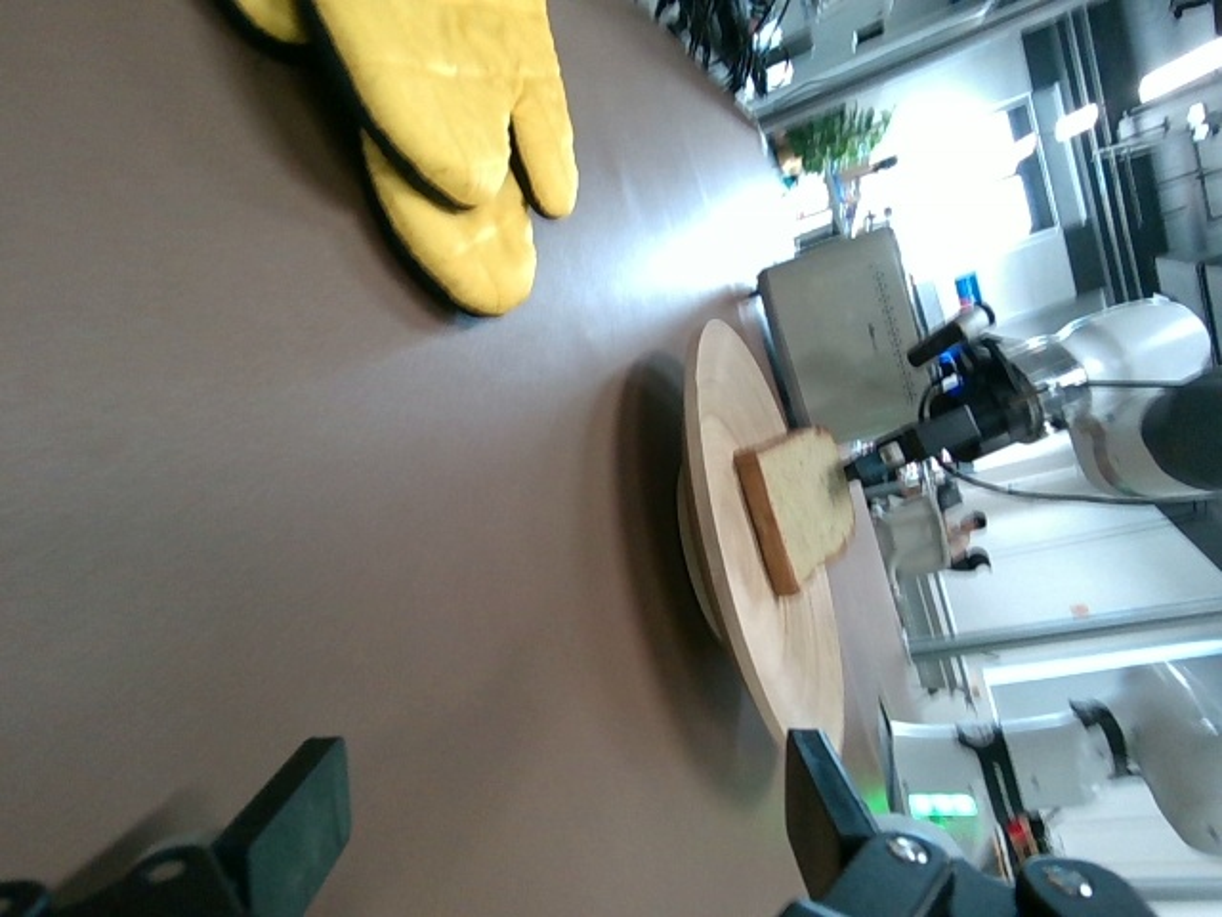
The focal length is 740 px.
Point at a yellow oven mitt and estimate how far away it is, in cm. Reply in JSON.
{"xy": [443, 75], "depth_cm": 24.9}
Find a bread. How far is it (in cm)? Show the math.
Position in the image: (795, 486)
Opposite edges: (781, 439), (817, 566)
Apparent span = sqrt((817 - 781)^2 + (566 - 439)^2) = 132 px
Physical span ≈ 10.0 cm
Distance from the camera = focal length * physical span / apparent span = 740 * 10.0 / 132 = 56.1 cm
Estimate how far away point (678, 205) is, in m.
0.670
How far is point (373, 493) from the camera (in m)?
0.216
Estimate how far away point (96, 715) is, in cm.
13.4
